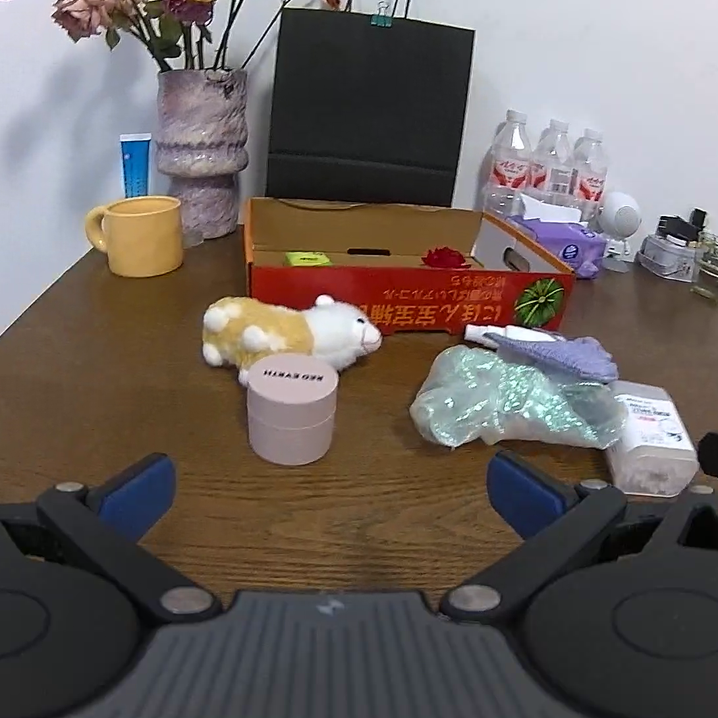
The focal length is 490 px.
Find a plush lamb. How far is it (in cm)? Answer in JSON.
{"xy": [243, 331], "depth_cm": 33.9}
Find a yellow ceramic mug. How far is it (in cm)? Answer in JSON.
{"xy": [137, 233], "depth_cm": 51.2}
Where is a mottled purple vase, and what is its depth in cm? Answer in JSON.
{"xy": [203, 129], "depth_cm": 58.1}
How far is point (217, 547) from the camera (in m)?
0.239
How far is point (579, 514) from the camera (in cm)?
8.1
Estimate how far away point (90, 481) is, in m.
0.267
